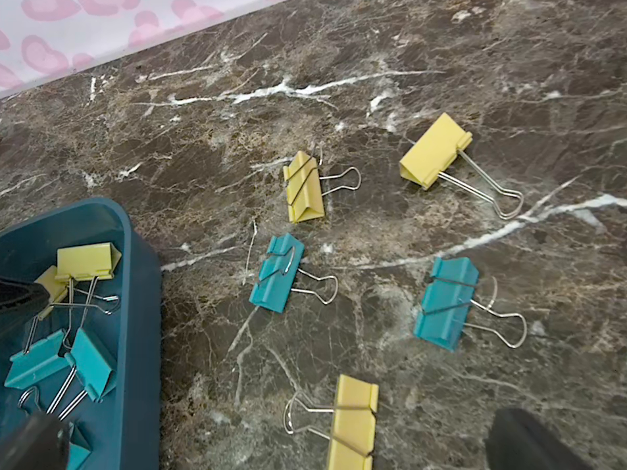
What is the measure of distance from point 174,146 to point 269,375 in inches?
9.15

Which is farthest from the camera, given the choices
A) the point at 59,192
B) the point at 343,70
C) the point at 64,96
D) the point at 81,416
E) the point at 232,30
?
the point at 64,96

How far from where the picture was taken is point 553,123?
332mm

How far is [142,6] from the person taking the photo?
50.4 centimetres

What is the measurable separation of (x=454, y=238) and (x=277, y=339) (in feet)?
0.457

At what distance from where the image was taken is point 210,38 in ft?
1.580

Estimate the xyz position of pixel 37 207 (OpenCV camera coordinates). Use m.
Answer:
(-0.297, -0.028, 0.444)

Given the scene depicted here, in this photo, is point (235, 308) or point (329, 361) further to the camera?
point (235, 308)

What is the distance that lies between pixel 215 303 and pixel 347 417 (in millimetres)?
129

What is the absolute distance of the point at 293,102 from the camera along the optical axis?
407mm

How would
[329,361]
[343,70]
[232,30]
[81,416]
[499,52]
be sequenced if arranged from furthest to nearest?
[232,30]
[343,70]
[499,52]
[81,416]
[329,361]

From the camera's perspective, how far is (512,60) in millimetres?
363

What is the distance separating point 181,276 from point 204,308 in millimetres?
37

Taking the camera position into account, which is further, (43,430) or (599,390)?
(599,390)

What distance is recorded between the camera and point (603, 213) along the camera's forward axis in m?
0.300

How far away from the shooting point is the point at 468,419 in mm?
276

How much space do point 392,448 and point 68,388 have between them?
0.810 feet

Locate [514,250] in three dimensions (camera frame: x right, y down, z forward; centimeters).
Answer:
(12.8, 0.8, 30.5)

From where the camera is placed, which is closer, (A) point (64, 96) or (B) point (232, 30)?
(B) point (232, 30)

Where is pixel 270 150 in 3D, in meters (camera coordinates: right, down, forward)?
(-0.041, -0.072, 0.391)

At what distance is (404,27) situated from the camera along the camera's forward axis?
408 millimetres

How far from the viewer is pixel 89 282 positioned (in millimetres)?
377

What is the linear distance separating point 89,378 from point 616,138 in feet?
1.342
